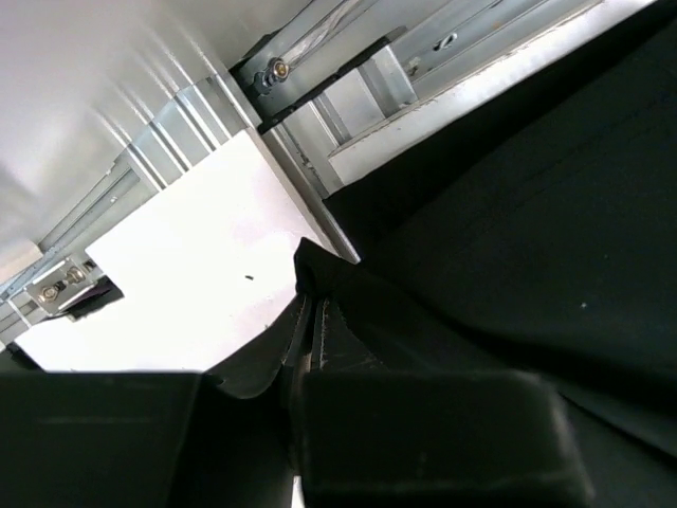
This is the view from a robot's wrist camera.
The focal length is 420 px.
Input: Estimate depth: the spot at pixel <275, 164>. Measure in cm. Leave out the unit.
Output: 22.1
Input: I need to know: is the spot at pixel <622, 130> nearer the camera than the spot at pixel <380, 130> is? Reply YES or NO.
Output: YES
Input: In terms of depth, which comes first from the camera: the spot at pixel <568, 56> or the spot at pixel <433, 102>?
Output: spot at pixel <568, 56>
Input: Depth to the spot at pixel <406, 298>, please. Measure in cm. Leave out the unit.
Output: 18.3
Input: Length of the straight line joining the spot at pixel <433, 102> and the spot at pixel <275, 164>, in cm? Leave out the unit.
Output: 9.0
Input: Would you say the spot at pixel <625, 162> lies more than 30 cm from where the camera is? Reply YES or NO.
Output: NO
Input: Any idea how far the spot at pixel <625, 162> is from the spot at pixel <406, 298>, in cm? Leave out the unit.
Output: 9.6
